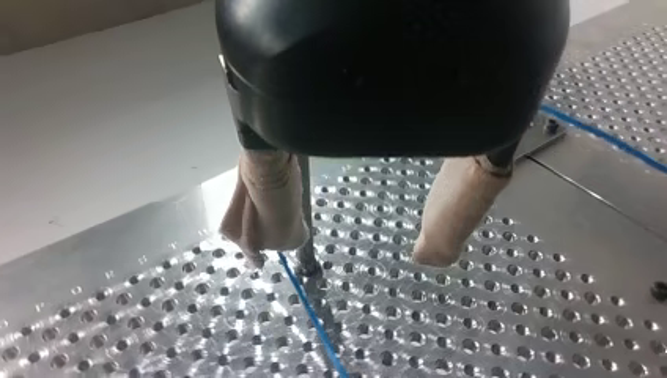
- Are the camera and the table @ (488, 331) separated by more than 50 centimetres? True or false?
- false
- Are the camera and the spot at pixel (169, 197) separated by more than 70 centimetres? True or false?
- false
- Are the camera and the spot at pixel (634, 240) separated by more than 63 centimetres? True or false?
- false
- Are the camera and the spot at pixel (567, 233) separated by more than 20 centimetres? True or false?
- true
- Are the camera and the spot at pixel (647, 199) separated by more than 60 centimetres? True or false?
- false
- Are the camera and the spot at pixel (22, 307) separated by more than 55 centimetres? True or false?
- false
